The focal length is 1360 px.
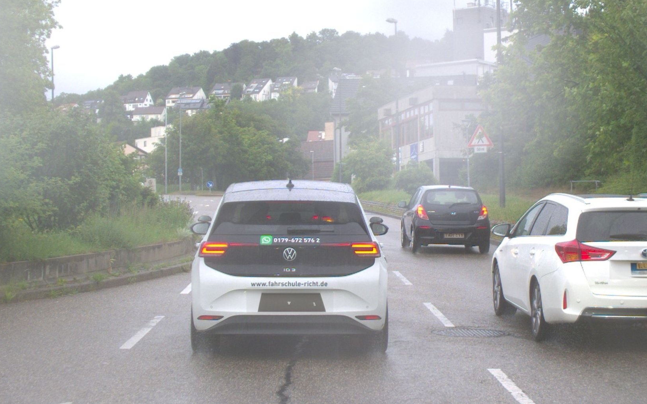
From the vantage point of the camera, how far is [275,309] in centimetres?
1120

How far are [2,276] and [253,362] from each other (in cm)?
665

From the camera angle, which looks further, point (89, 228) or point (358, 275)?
point (89, 228)

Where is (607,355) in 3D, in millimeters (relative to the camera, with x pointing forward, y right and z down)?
(12145, 2550, 1375)

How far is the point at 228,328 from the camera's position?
11.2 metres

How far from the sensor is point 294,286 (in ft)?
36.7

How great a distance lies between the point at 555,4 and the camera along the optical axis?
35.9 meters

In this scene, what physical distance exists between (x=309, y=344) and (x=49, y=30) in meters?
65.1

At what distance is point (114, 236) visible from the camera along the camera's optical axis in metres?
20.7

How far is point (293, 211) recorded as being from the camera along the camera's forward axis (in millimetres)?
11353

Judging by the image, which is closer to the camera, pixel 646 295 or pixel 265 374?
pixel 265 374

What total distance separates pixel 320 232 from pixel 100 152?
1093 centimetres

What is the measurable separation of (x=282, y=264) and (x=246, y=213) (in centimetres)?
56

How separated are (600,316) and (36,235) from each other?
947 centimetres

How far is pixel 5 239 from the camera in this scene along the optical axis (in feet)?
58.1

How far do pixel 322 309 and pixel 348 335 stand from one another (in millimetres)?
311

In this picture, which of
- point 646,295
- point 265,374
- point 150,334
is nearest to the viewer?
point 265,374

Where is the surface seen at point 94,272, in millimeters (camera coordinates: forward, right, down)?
(19012, -3212, 990)

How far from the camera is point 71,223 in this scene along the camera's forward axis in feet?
70.1

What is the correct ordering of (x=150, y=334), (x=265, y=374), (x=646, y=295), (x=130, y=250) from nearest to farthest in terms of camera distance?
(x=265, y=374) → (x=646, y=295) → (x=150, y=334) → (x=130, y=250)

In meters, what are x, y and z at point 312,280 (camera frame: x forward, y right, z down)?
(11.22, -0.09, 0.65)

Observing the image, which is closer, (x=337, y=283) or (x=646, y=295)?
(x=337, y=283)

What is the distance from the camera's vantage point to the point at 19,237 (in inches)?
721
